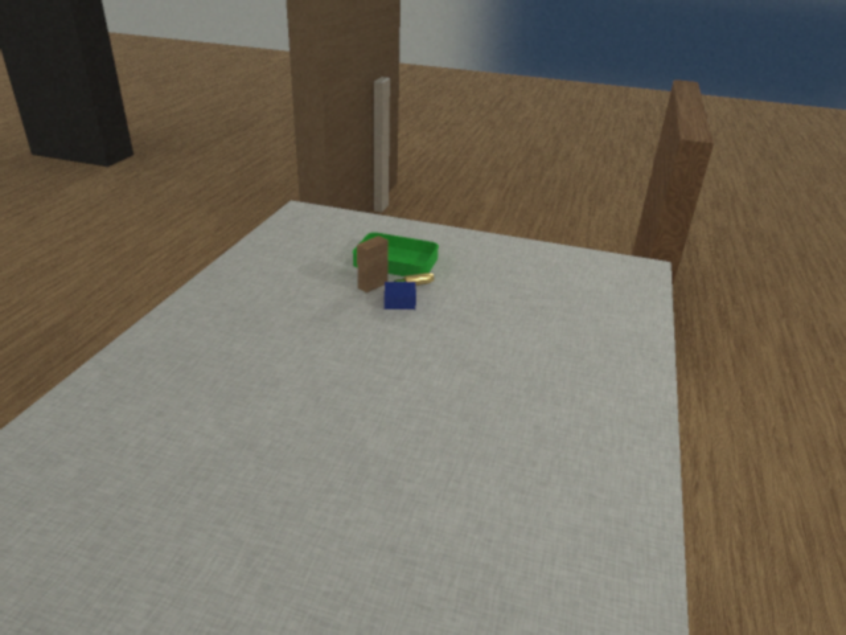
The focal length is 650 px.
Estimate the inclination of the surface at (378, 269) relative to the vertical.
0 deg
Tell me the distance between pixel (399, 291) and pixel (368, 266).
4.9 centimeters
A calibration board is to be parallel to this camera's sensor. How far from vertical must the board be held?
33 deg
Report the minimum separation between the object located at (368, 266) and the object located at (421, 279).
1.0 centimeters
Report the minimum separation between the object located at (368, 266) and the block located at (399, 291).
1.6 centimeters
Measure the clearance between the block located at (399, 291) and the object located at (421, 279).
1.1 centimeters
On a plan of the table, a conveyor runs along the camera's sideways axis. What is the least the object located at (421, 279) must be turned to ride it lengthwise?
20 deg
